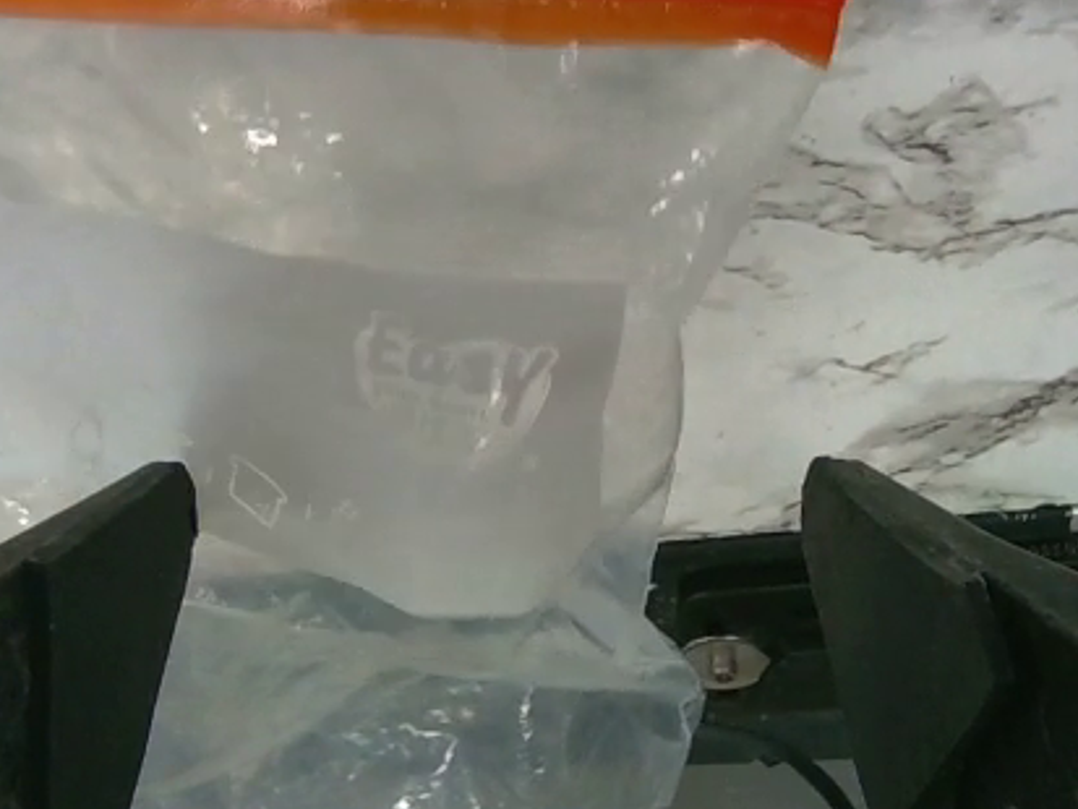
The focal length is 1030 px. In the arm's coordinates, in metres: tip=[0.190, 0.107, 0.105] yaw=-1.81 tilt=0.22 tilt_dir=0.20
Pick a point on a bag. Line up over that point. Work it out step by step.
Bag: at (345, 217)
Going straight down, the gripper lands at: (546, 177)
Offset right in the picture ~ -0.043 m
Offset up in the picture ~ -0.012 m
Picture right, in the arm's axes = (cos(yaw), sin(yaw)) = (cos(-1.81), sin(-1.81)) = (-0.237, -0.972)
Picture up, in the arm's axes = (-sin(yaw), cos(yaw)) = (0.972, -0.237)
Move = offset right * picture right + offset up * picture up = -0.043 * (-0.237, -0.972) + (-0.012) * (0.972, -0.237) = (-0.001, 0.045) m
New position = tip + move = (0.190, 0.107) + (-0.001, 0.045) = (0.189, 0.152) m
Distance to move = sqrt((-0.001)**2 + 0.045**2) = 0.045 m
Lined up already (within 0.02 m)? 0.045 >= 0.02, so no
